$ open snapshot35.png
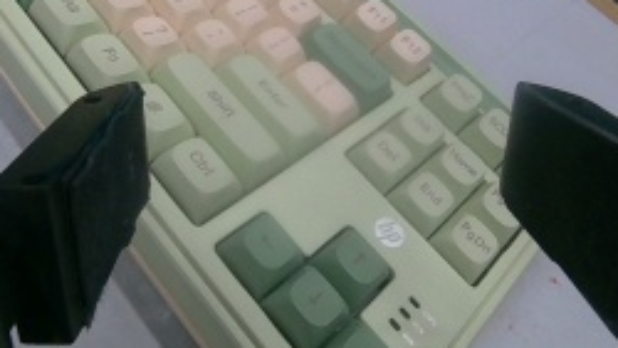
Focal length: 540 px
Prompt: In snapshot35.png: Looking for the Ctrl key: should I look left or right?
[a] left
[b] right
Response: [a]

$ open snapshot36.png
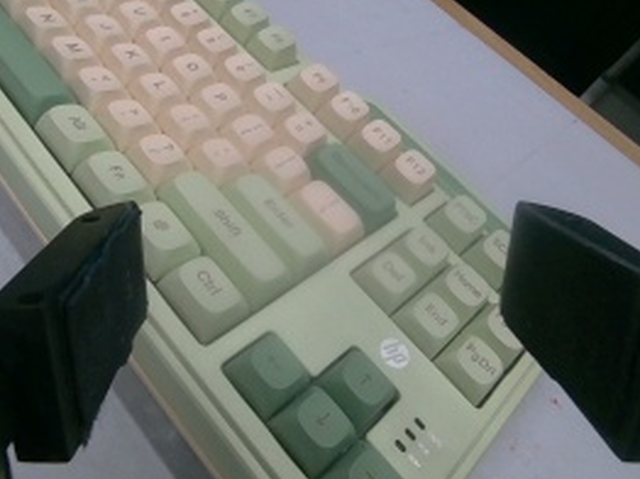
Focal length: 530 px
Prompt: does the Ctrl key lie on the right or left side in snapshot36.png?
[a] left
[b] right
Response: [a]

